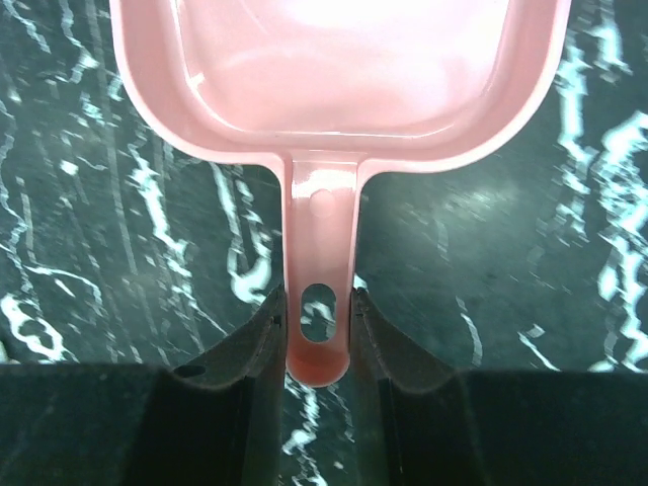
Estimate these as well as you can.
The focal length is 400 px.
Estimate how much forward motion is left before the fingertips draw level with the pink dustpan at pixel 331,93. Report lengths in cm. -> 6.3 centimetres ahead.
